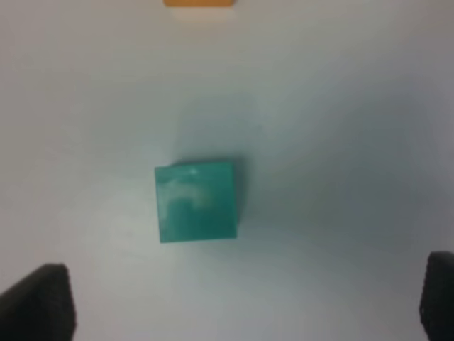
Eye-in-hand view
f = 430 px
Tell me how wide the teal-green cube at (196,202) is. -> Just about 4.1 centimeters.
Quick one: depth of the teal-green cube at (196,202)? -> It's roughly 22.3 centimeters from the lens.
